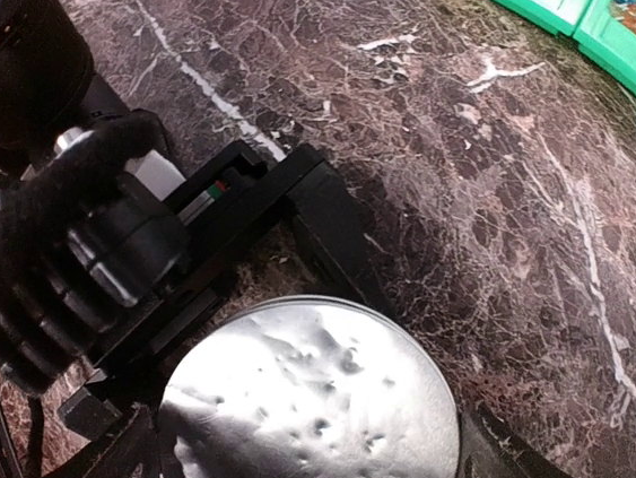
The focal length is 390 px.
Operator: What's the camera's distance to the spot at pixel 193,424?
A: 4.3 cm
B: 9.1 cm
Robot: B
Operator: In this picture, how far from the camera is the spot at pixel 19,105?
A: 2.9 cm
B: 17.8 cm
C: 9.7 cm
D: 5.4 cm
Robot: C
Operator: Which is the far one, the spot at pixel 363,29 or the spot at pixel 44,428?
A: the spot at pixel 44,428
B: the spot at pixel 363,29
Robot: B
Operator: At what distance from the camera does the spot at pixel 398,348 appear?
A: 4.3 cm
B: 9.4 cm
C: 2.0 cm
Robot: B
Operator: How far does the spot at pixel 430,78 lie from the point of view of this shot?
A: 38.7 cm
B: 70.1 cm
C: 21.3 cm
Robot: C
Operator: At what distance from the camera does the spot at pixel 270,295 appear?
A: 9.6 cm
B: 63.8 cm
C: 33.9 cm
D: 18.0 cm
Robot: D
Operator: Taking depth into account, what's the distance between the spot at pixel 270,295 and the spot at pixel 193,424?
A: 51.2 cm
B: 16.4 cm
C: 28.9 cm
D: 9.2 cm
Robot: D
